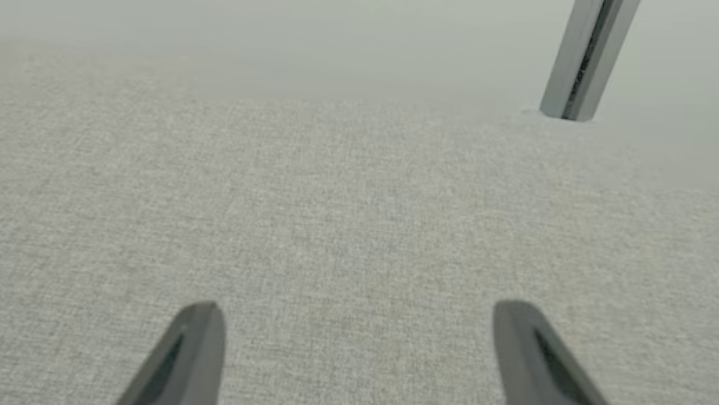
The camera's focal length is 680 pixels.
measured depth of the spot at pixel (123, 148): 33.2cm
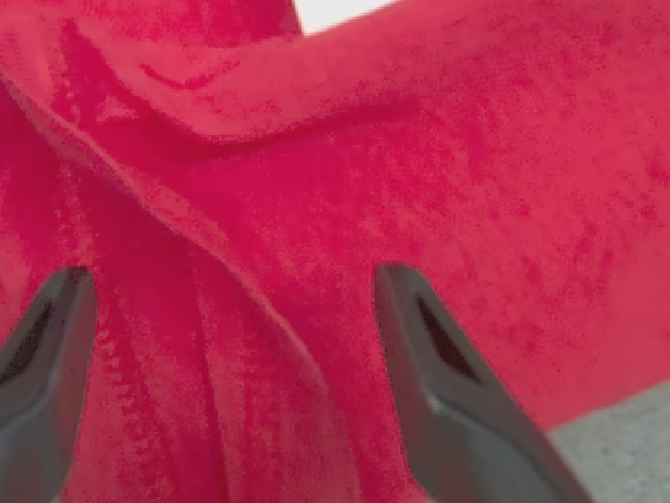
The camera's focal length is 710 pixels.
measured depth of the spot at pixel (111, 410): 12.3cm
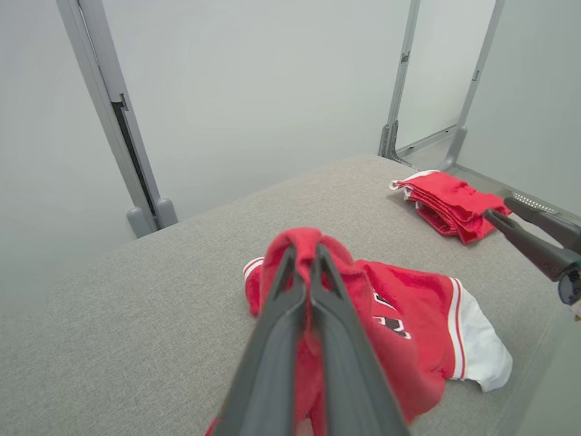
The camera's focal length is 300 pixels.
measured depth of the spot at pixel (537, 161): 104.0cm
